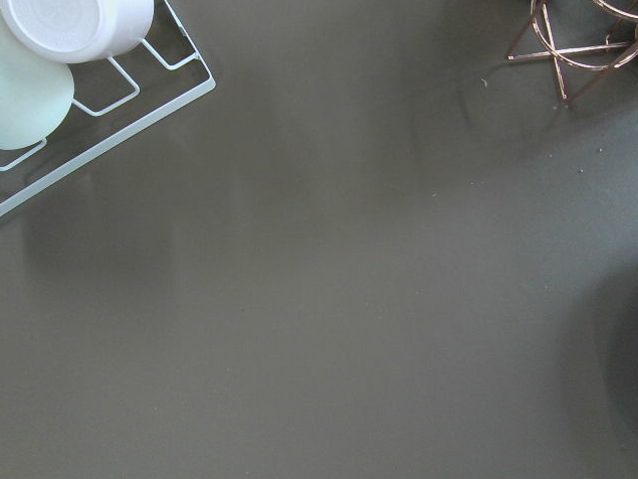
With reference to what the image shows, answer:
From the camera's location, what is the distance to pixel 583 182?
377 millimetres

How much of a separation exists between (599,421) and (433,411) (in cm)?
12.6

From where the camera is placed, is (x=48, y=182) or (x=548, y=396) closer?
(x=548, y=396)

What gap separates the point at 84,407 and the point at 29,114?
219mm

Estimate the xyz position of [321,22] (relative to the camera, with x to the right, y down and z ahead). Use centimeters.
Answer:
(0.2, -18.5, 39.9)

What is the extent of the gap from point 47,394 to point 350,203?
0.919 ft

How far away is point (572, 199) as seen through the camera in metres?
0.375

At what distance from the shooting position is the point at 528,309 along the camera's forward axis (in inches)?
14.35

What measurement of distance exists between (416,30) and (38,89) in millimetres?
290

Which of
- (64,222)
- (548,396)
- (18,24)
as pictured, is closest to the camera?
(18,24)

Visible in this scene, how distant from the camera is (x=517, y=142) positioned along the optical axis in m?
0.382

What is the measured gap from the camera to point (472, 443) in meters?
0.352

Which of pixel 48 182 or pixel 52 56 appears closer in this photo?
pixel 52 56

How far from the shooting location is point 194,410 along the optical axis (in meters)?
0.359

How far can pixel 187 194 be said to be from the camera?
381 millimetres

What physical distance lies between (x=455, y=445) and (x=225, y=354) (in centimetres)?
18.8

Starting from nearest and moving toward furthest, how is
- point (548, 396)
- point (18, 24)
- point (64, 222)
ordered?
1. point (18, 24)
2. point (548, 396)
3. point (64, 222)

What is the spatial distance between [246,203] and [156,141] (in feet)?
0.304

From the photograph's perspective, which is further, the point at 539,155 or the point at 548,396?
the point at 539,155

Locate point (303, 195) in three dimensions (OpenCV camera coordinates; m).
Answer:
(-0.012, -0.036, 0.380)

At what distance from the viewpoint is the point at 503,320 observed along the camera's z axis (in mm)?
364

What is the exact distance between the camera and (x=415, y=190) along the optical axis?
37.8cm

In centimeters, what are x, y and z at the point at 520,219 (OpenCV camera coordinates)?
(16.1, -1.6, 37.4)
